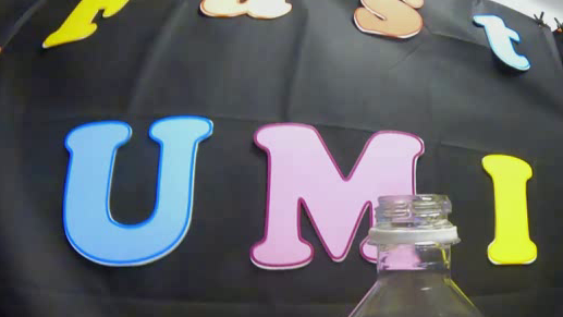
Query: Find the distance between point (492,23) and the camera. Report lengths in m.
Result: 1.047
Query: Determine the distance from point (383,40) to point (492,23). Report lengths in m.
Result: 0.532
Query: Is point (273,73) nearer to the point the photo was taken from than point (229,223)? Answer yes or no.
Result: No.
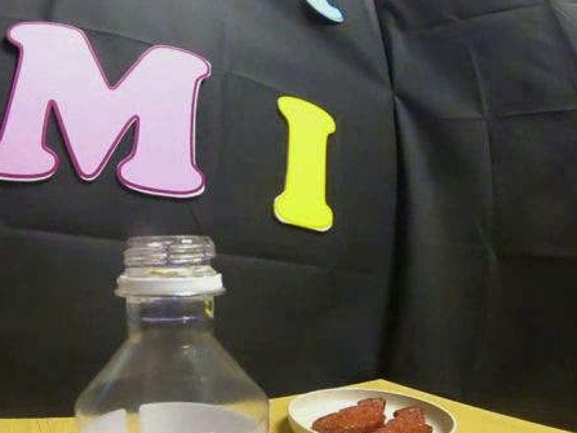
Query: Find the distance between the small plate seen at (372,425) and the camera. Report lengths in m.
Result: 0.449
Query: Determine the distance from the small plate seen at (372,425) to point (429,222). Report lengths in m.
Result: 0.778
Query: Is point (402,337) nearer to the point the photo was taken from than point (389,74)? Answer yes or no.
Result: Yes.
